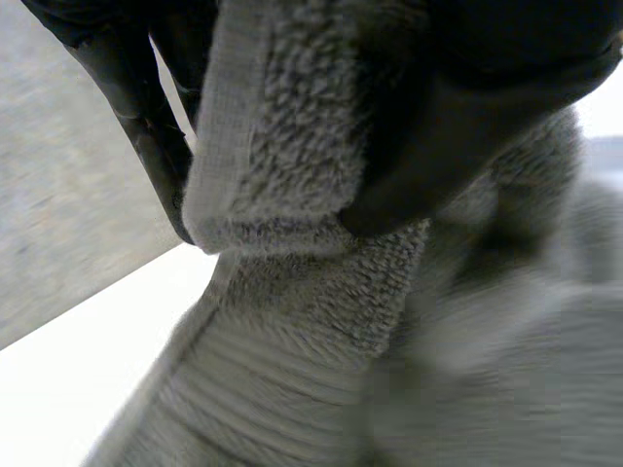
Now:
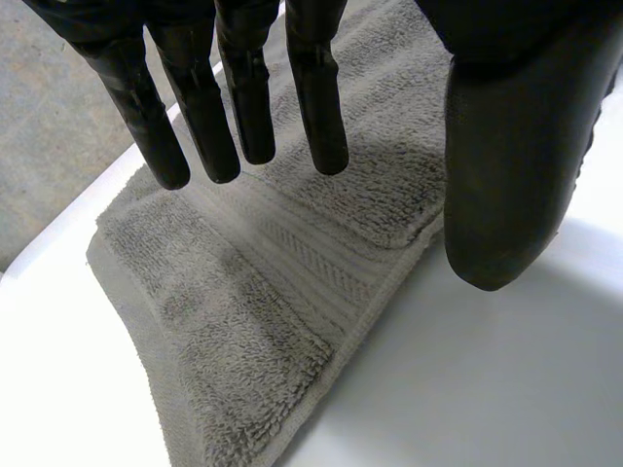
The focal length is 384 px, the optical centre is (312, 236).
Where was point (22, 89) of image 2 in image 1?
out of view
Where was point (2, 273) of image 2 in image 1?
out of view
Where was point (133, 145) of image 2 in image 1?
[9, 348]
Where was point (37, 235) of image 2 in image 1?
out of view
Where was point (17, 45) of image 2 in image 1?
out of view
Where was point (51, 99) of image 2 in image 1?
out of view
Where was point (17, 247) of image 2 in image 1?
out of view
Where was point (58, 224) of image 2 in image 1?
out of view
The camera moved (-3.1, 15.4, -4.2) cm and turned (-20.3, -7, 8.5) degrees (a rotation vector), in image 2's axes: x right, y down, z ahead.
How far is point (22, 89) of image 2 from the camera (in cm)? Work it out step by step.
Match in image 1: out of view, so can't triangulate
Depth by eye ≈ 52.6 cm
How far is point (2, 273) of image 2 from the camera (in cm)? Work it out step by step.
Match in image 1: out of view, so can't triangulate
Depth by eye ≈ 57.2 cm
